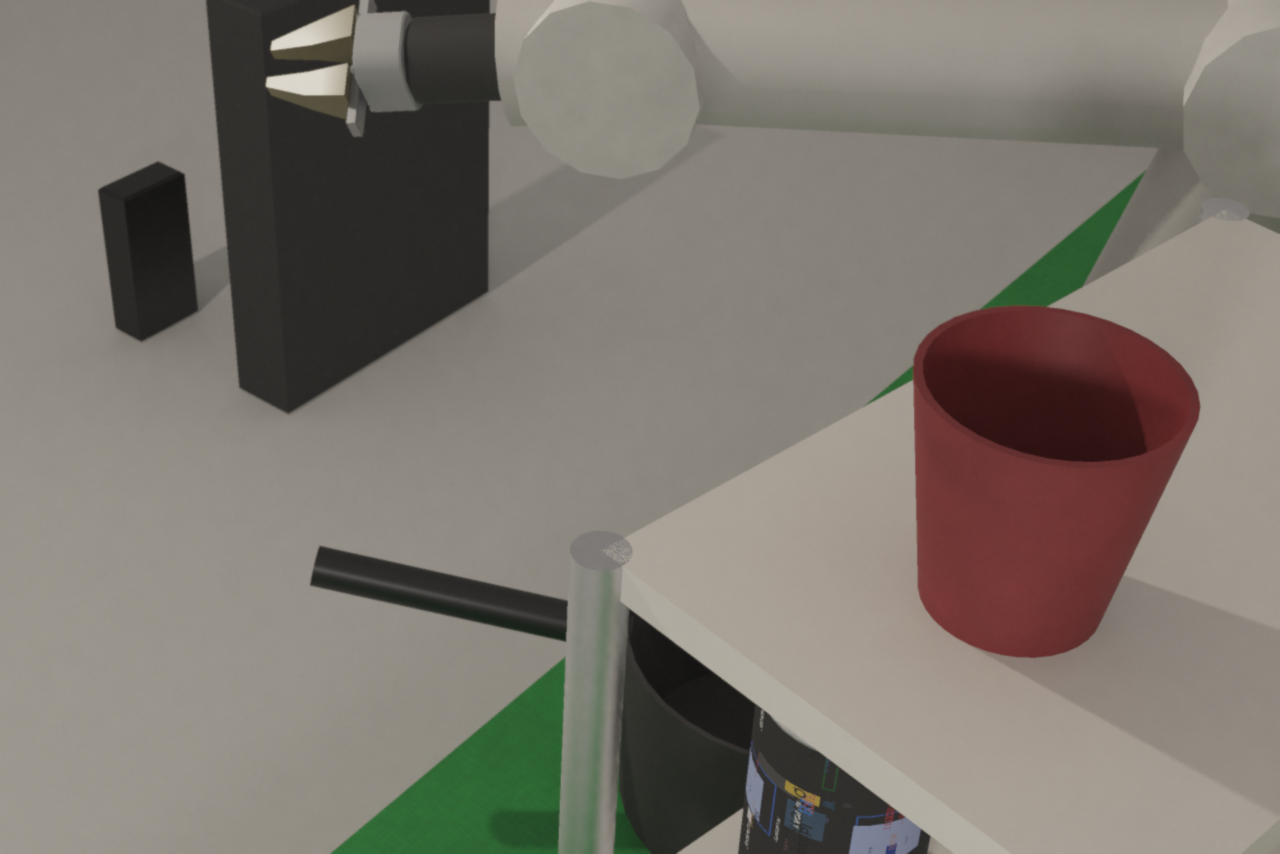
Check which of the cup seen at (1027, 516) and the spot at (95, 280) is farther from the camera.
the spot at (95, 280)

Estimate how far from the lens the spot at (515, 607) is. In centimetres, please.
around 103 centimeters

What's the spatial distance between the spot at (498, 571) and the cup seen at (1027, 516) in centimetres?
around 165 centimeters

